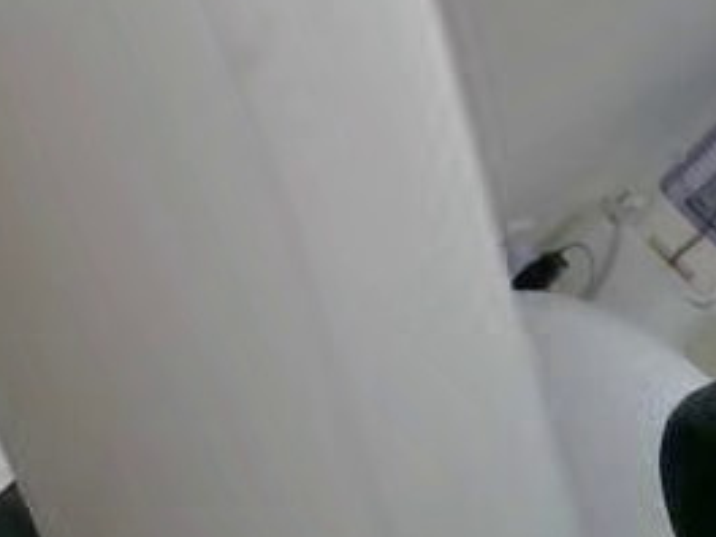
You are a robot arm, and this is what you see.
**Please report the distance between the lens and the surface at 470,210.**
6.2 centimetres

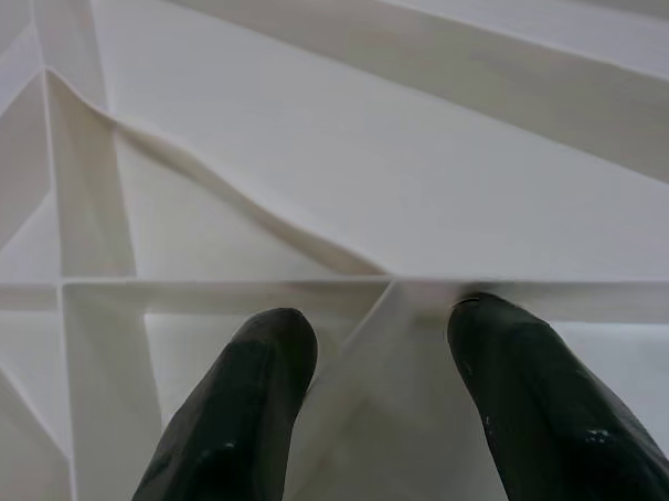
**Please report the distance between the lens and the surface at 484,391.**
8.1 centimetres

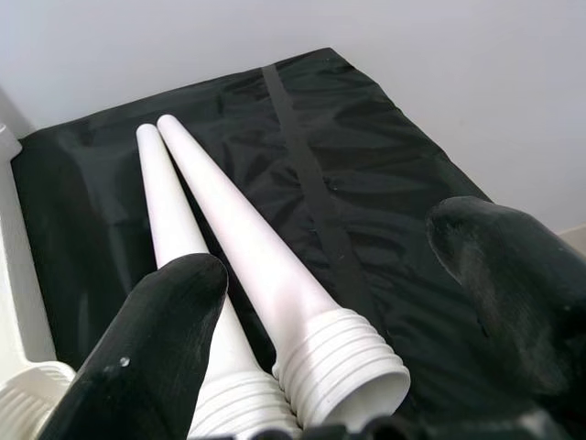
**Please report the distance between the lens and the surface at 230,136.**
34.4 centimetres

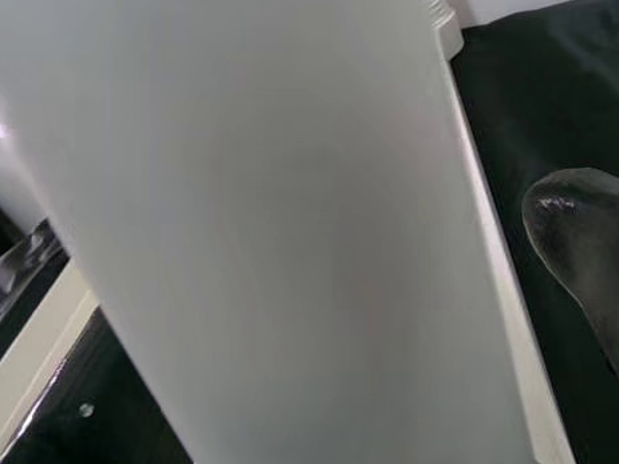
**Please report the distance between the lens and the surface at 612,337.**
7.5 centimetres

